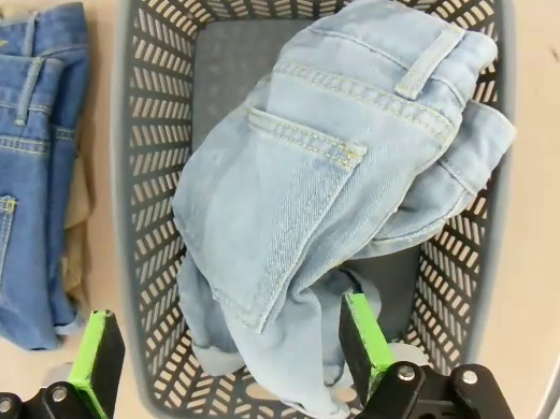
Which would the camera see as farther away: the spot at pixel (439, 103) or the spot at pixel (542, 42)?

I'd go with the spot at pixel (542, 42).

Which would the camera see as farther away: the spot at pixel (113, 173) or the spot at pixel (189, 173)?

I'd go with the spot at pixel (189, 173).

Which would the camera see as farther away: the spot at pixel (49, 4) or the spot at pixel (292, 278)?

I'd go with the spot at pixel (49, 4).

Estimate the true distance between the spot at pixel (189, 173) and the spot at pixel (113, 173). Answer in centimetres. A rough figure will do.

My estimate is 7 cm.

